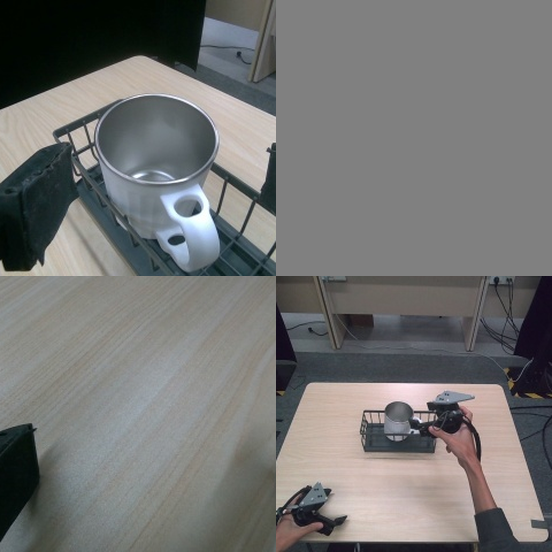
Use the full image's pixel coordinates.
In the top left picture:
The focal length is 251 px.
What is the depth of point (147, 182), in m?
0.147
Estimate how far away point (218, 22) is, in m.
2.584
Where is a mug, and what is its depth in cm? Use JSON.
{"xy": [155, 167], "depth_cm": 25.5}
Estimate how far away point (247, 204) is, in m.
0.301
